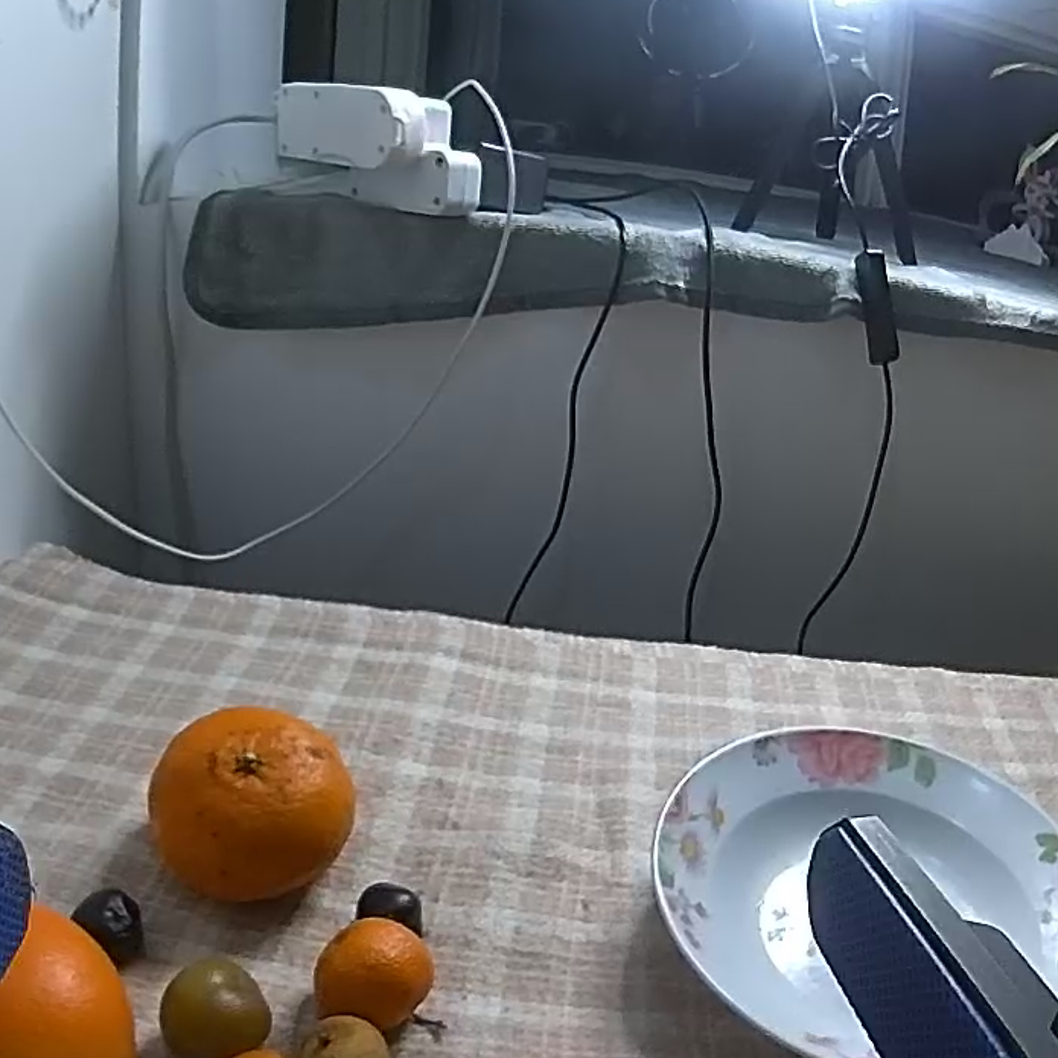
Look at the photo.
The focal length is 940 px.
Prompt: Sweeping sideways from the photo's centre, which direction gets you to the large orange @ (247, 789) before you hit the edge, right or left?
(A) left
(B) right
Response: A

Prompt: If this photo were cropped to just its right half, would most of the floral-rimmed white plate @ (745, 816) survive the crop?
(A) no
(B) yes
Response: B

